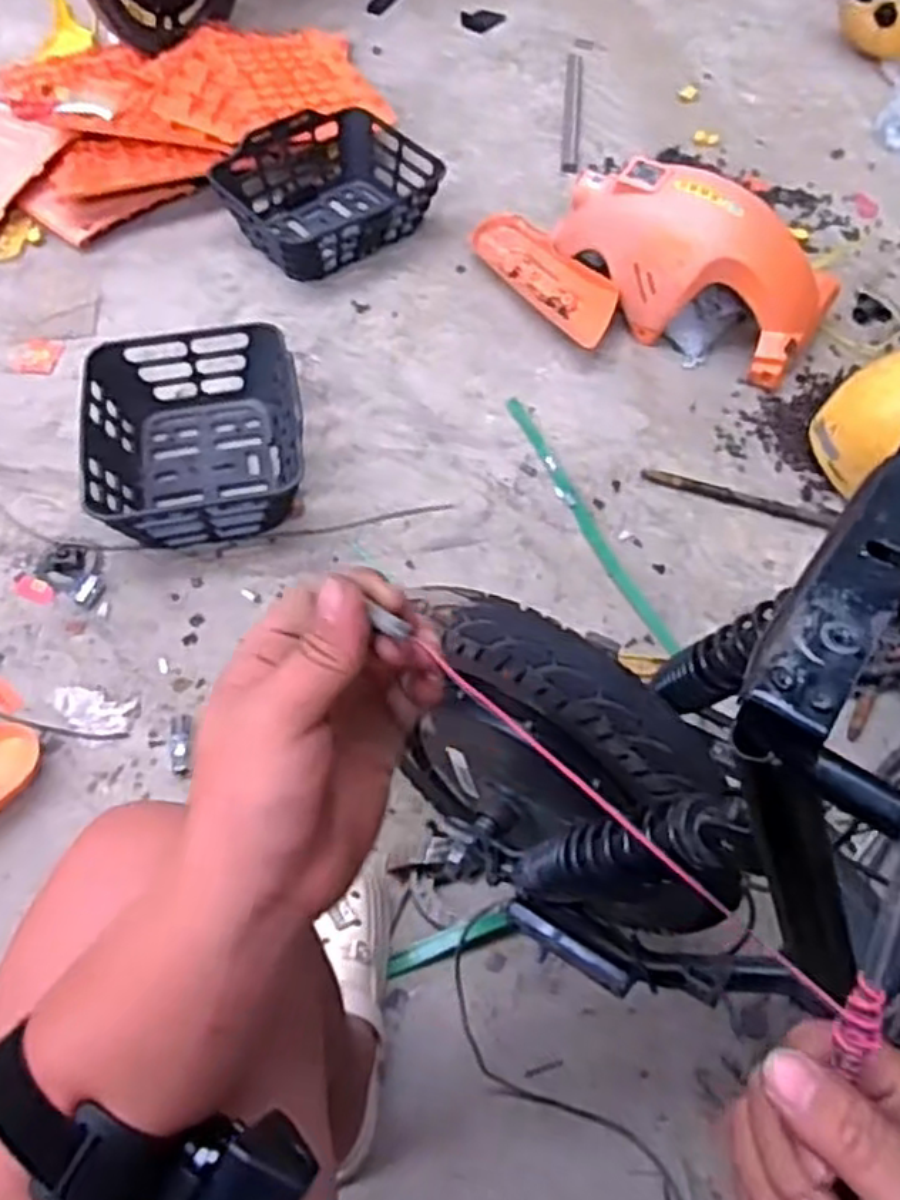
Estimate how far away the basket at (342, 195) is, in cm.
156.6
